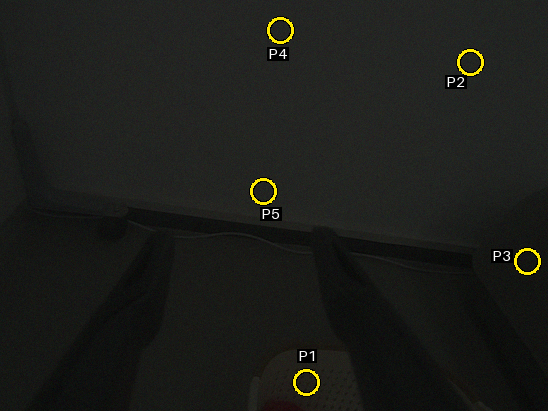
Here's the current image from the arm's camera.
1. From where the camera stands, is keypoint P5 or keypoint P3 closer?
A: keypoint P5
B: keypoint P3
B: keypoint P3
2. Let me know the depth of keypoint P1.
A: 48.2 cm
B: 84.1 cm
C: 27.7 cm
A: 48.2 cm
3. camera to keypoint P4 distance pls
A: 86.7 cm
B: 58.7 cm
B: 58.7 cm
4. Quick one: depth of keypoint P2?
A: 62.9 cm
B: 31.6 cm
A: 62.9 cm
